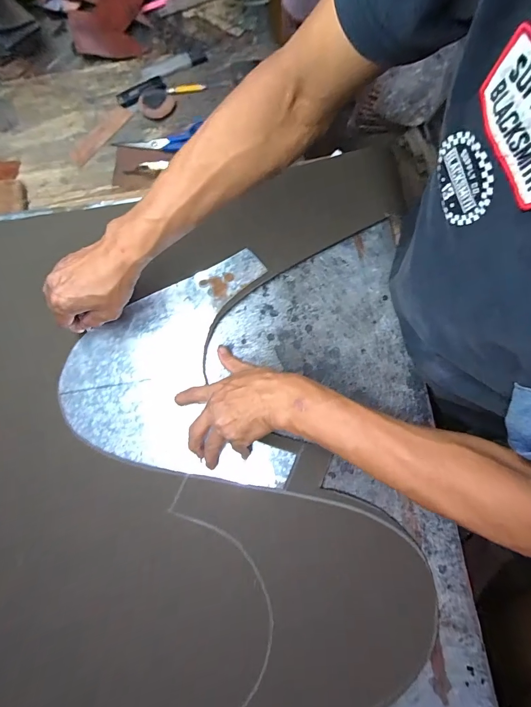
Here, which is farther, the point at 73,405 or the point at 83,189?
the point at 83,189

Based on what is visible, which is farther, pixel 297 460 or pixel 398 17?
pixel 297 460

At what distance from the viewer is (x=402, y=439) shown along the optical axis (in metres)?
0.281

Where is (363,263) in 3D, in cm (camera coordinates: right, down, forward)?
(13.3, -12.3, 45.5)

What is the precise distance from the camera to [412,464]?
270 mm

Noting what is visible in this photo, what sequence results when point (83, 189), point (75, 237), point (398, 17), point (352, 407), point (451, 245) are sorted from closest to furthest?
point (398, 17) → point (451, 245) → point (352, 407) → point (83, 189) → point (75, 237)

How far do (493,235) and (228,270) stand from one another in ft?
1.017

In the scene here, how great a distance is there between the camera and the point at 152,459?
41.5 centimetres

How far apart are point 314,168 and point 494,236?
32.1 cm

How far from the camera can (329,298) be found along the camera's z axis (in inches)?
17.75

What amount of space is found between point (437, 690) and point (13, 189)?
0.837 m

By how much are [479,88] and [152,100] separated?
525mm

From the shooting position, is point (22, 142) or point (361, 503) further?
point (22, 142)

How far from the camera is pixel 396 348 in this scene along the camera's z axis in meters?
0.434

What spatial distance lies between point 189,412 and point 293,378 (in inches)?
6.30

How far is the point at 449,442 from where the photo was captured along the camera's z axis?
0.899ft

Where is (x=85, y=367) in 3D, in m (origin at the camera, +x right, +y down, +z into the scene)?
(-0.232, 0.018, 0.433)

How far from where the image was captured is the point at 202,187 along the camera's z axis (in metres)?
0.322

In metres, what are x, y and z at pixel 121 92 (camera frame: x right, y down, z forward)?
(-0.236, -0.426, 0.549)

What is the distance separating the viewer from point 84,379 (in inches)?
16.95

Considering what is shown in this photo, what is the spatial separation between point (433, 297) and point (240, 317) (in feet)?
0.777

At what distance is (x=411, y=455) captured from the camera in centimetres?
27.3

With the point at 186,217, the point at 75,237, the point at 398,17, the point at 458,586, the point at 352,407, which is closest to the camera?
the point at 398,17
